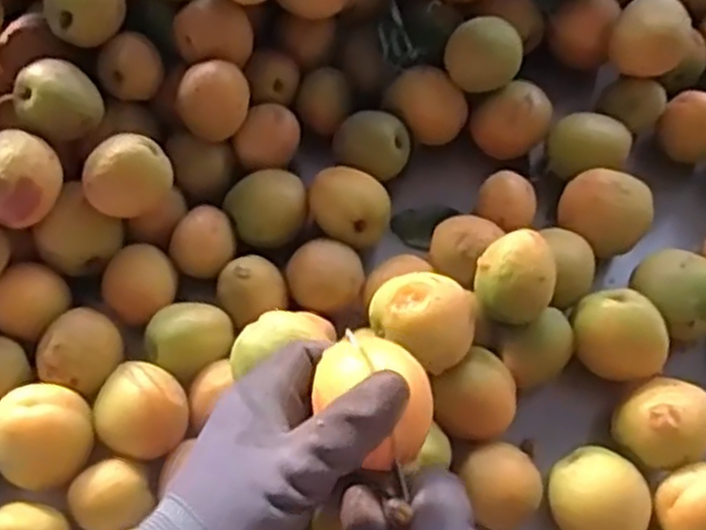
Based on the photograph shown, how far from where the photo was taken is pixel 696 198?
53.4 centimetres

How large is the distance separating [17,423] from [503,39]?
0.339 m

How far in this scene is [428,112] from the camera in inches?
18.81

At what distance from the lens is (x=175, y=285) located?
433 mm

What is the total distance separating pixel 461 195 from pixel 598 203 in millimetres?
105

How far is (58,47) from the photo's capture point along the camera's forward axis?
430 mm

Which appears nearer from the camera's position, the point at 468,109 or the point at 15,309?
the point at 15,309

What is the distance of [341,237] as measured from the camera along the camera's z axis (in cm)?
44.1

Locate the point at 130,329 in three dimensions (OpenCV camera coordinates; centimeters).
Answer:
(-12.9, 3.8, 44.3)

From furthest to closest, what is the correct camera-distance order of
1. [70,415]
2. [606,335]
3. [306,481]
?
1. [606,335]
2. [70,415]
3. [306,481]

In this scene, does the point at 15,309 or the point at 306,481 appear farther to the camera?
the point at 15,309

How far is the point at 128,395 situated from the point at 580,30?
354 mm

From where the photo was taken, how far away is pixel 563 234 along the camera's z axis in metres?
0.443

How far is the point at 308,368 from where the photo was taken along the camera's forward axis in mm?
333

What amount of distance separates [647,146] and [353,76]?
0.672 ft

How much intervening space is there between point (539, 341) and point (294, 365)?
15.2 cm

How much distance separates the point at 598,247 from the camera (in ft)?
1.480

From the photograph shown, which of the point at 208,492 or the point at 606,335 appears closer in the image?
the point at 208,492

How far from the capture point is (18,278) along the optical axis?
16.33 inches

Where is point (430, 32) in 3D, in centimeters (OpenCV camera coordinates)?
(4.5, -13.7, 47.1)

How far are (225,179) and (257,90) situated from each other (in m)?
0.056

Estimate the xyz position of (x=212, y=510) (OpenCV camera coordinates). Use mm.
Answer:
(-52, 91, 280)

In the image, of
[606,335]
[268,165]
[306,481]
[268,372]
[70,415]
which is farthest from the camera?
[268,165]
